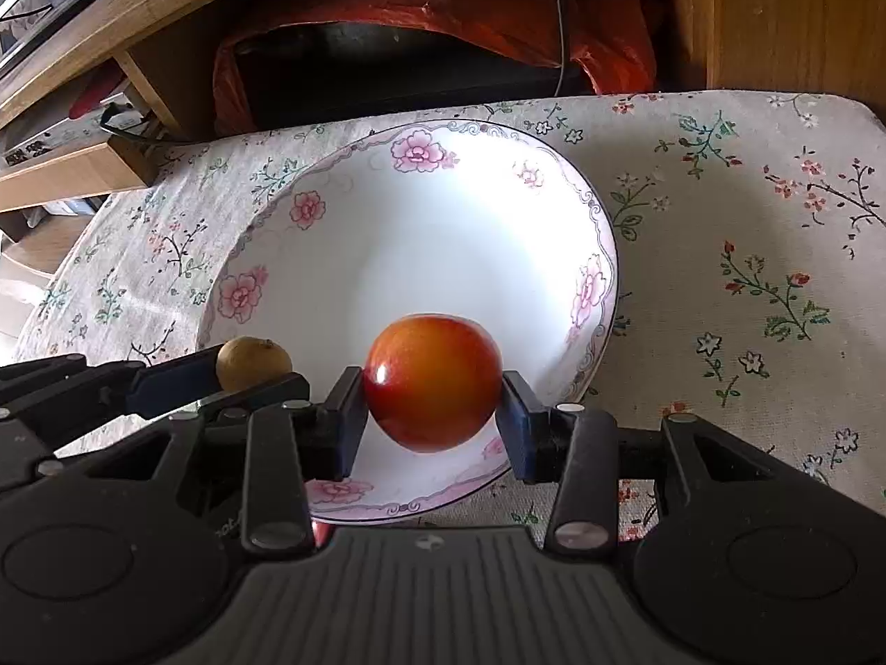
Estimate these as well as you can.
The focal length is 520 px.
Q: Which way, right or left in the image, would the big red tomato at (433, 370) be shoved if the small tan fruit at (244, 363) were pushed straight into it?
A: Right
Q: Moving the small tan fruit at (244, 363) away from the photo's centre by pushing: which side is the pusher on, left or right?
A: Right
